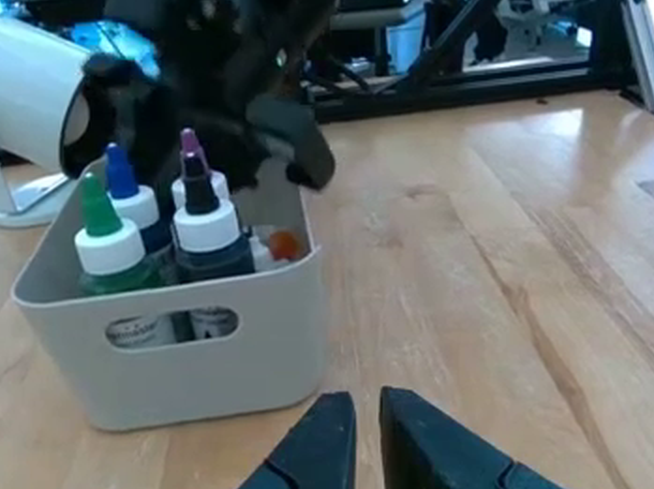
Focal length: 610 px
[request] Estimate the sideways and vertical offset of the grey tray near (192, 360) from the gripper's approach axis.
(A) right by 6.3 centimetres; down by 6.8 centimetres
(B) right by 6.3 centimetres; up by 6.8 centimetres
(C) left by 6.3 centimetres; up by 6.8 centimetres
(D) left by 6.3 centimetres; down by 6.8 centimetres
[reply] (D) left by 6.3 centimetres; down by 6.8 centimetres
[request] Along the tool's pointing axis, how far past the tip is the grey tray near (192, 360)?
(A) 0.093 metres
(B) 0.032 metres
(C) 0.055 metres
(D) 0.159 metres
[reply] (D) 0.159 metres
